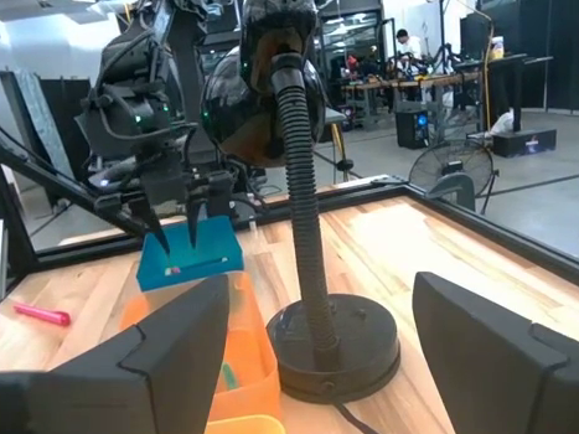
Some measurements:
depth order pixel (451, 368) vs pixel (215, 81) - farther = pixel (215, 81)
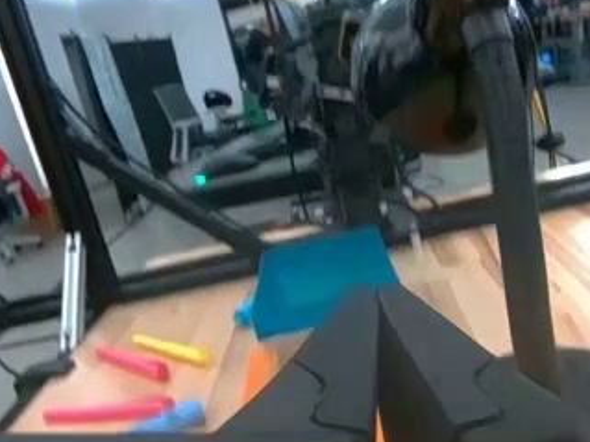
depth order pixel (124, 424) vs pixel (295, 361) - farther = pixel (124, 424)
